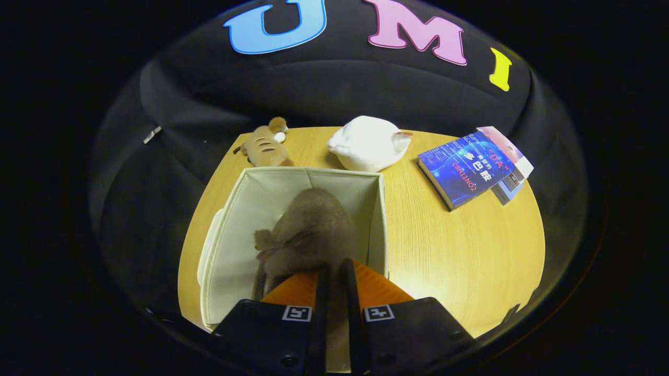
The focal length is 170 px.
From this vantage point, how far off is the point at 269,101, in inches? 19.5
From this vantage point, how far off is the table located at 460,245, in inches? 11.5
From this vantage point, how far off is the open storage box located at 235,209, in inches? 7.9
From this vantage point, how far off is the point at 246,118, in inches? 22.4
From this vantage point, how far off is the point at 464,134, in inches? 22.5
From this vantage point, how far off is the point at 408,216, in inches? 13.6
